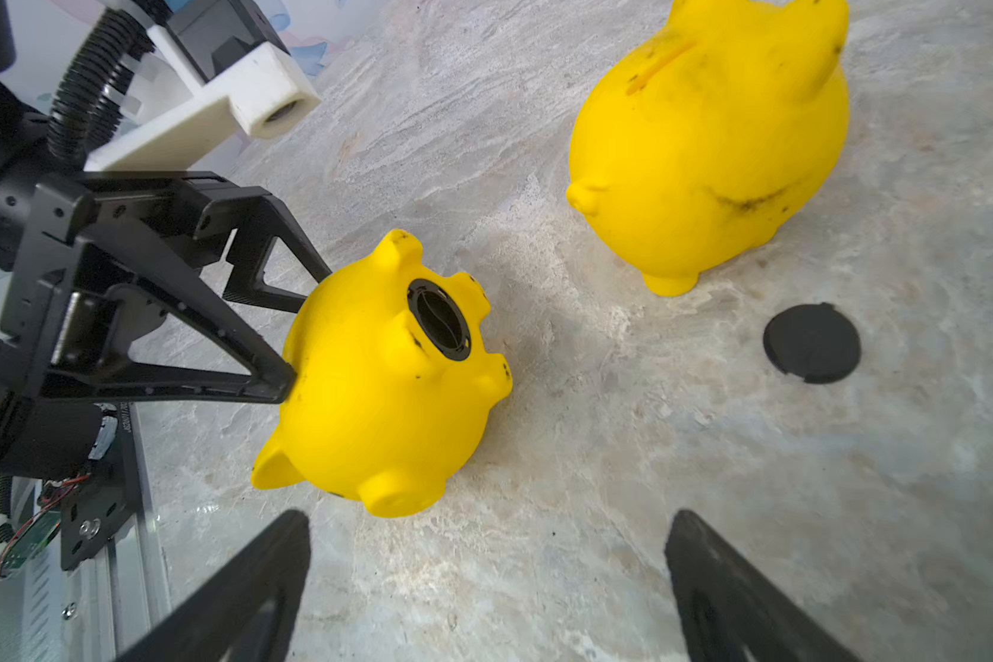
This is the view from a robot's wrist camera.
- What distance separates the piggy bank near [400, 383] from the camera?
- Roughly 16.0 centimeters.
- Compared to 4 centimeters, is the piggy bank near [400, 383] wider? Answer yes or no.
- Yes.
